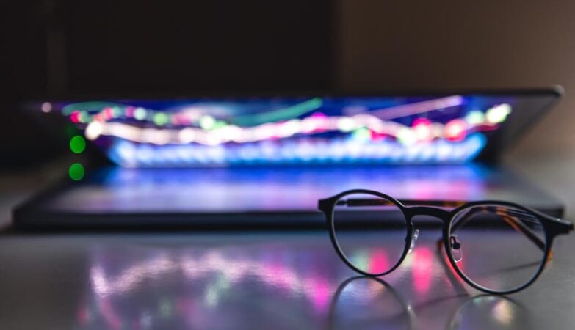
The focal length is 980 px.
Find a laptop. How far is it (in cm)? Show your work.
Pixel: (281, 156)
Opposite edges: (13, 211), (557, 101)
Span in the image = sqrt((557 - 13)**2 + (211 - 101)**2) = 555 px
True span ~ 37.2 cm
Depth = focal length * true span / span in the image = 980 * 37.2 / 555 = 65.7 cm
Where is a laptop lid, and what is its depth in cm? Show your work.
Pixel: (301, 127)
Opposite edges: (37, 113), (558, 98)
Span in the image = sqrt((558 - 37)**2 + (113 - 98)**2) = 521 px
True span ~ 35.8 cm
Depth = focal length * true span / span in the image = 980 * 35.8 / 521 = 67.3 cm
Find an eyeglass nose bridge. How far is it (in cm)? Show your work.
Pixel: (428, 213)
Opposite edges: (405, 210), (450, 215)
Span in the image = sqrt((450 - 405)**2 + (215 - 210)**2) = 45 px
True span ~ 2.3 cm
Depth = focal length * true span / span in the image = 980 * 2.3 / 45 = 50.1 cm
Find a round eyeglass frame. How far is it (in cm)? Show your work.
Pixel: (446, 218)
Opposite edges: (327, 220), (569, 231)
Span in the image = sqrt((569 - 327)**2 + (231 - 220)**2) = 242 px
True span ~ 12.2 cm
Depth = focal length * true span / span in the image = 980 * 12.2 / 242 = 49.4 cm
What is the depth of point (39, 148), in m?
0.799
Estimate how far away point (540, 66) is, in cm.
79.5
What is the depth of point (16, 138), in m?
0.837
